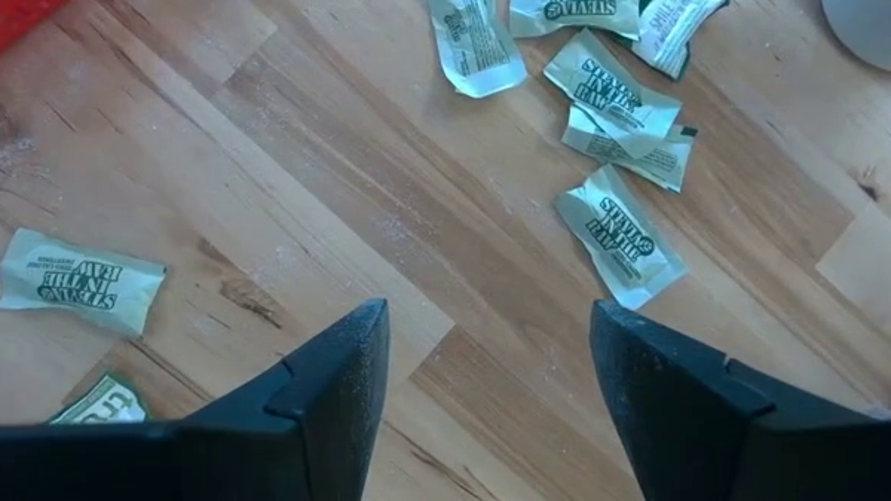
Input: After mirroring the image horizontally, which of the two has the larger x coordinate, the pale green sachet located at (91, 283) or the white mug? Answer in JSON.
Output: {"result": "the pale green sachet"}
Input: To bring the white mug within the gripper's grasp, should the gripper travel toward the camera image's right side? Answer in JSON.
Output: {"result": "yes"}
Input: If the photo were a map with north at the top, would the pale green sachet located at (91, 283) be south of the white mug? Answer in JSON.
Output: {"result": "yes"}
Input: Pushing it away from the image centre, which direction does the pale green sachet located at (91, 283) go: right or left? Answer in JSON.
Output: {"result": "left"}
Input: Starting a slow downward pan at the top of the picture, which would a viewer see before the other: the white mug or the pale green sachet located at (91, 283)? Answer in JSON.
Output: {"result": "the white mug"}
